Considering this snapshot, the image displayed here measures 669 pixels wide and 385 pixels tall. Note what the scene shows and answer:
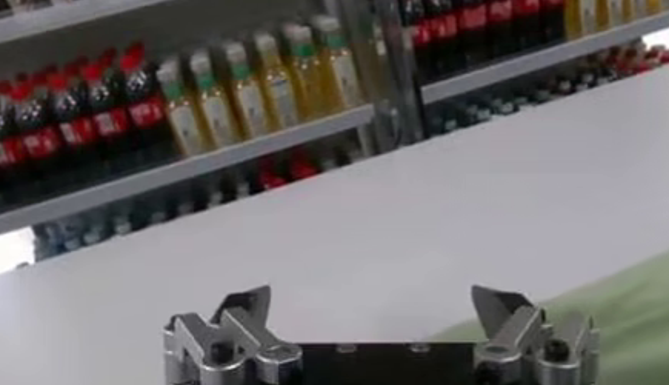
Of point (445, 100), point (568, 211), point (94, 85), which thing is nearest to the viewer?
point (568, 211)

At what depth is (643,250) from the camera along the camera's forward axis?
0.34 m

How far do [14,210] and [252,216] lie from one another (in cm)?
76.2

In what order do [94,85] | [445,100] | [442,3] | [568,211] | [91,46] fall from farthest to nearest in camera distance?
[445,100]
[91,46]
[442,3]
[94,85]
[568,211]

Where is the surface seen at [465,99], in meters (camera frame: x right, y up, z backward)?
(0.369, 0.263, -1.418)

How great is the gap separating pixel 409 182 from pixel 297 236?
133 millimetres

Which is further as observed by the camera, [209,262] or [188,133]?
[188,133]

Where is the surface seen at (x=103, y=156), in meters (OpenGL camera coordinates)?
(-0.489, 0.077, -1.078)

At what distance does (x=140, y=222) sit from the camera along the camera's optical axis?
1.24 meters

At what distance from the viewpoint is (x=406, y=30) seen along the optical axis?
0.99 m

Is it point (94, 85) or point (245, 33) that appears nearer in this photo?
point (94, 85)

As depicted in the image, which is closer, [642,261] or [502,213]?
[642,261]

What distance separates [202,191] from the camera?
4.361ft

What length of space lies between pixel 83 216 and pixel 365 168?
37.78 inches

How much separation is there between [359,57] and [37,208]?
74.2 cm

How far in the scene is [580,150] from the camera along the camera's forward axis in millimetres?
501

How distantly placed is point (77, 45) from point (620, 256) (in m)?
1.33

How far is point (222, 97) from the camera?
1.09 metres

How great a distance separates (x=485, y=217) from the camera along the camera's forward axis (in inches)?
16.96

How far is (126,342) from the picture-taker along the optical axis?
0.39m

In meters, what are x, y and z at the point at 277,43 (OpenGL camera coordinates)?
(-0.129, 0.337, -1.143)

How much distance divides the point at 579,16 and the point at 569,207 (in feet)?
3.26

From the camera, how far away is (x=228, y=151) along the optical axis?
3.606 feet
